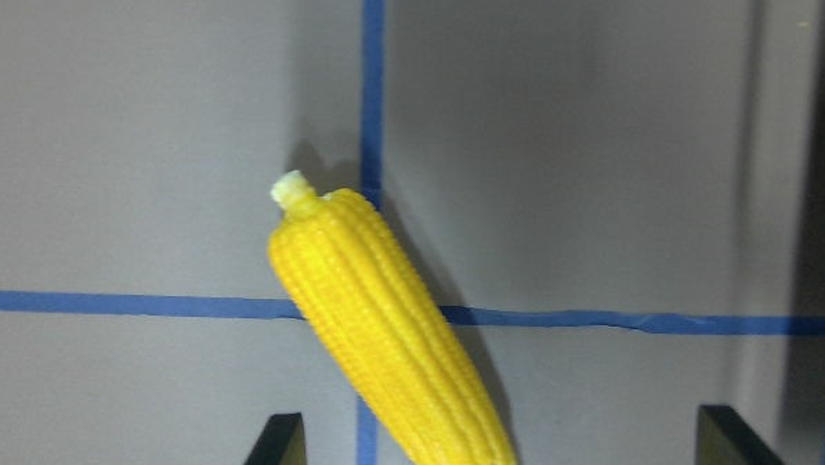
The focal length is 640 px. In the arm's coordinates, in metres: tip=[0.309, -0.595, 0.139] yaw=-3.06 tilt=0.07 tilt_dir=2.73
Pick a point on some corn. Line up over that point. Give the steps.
Corn: at (339, 260)
Where the gripper would land: (455, 269)
Gap right in the image ≈ -0.049 m
Gap up in the image ≈ 0.018 m
Image right, in the arm's axes = (cos(yaw), sin(yaw)) = (cos(-3.06), sin(-3.06)) = (-0.997, -0.082)
Image up, in the arm's axes = (-sin(yaw), cos(yaw)) = (0.082, -0.997)
Move = gap right × image right + gap up × image up = -0.049 × (-0.997, -0.082) + 0.018 × (0.082, -0.997) = (0.050, -0.014) m
Goal = tip + move = (0.309, -0.595) + (0.050, -0.014) = (0.359, -0.609) m
Distance to move = √(0.050² + (-0.014)²) = 0.052 m
Already lined up (within 0.02 m)? 0.052 ≥ 0.02, so no
